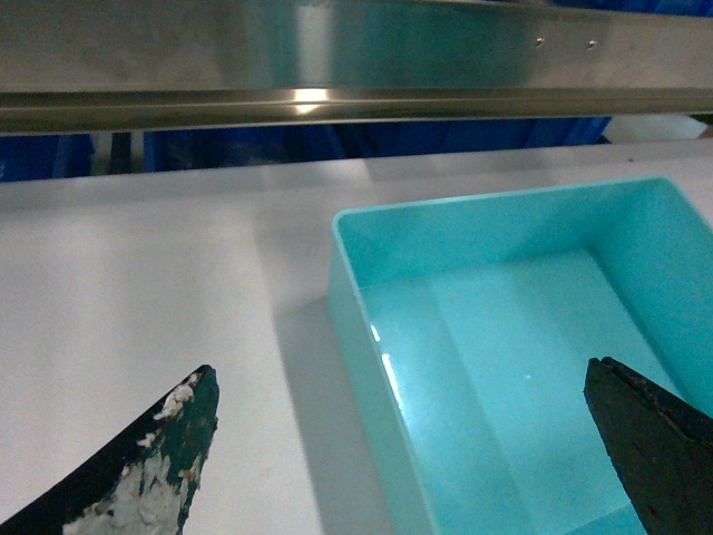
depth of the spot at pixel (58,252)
353 millimetres

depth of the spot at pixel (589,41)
376 millimetres

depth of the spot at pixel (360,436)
317 millimetres

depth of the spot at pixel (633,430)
87 millimetres

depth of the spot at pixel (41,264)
345 millimetres

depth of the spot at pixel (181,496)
82 millimetres

